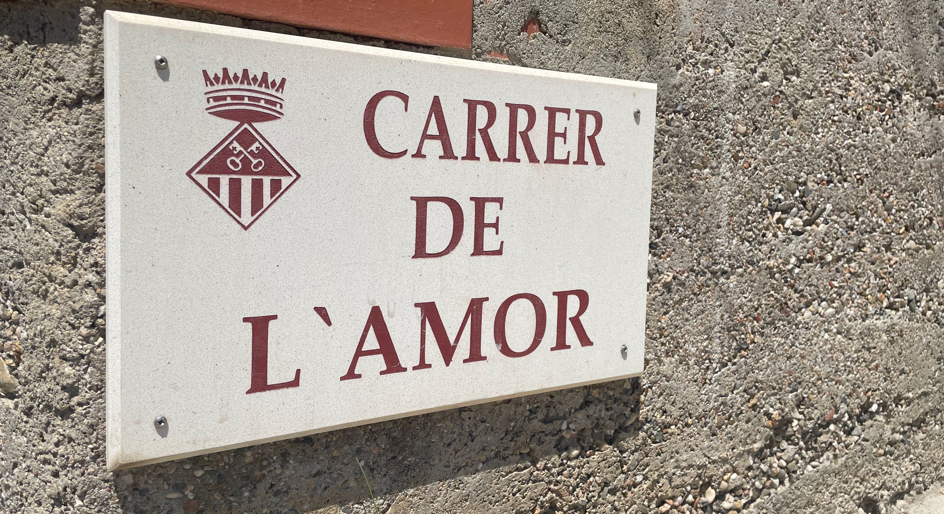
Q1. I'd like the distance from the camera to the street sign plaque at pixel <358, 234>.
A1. 75.6 centimeters

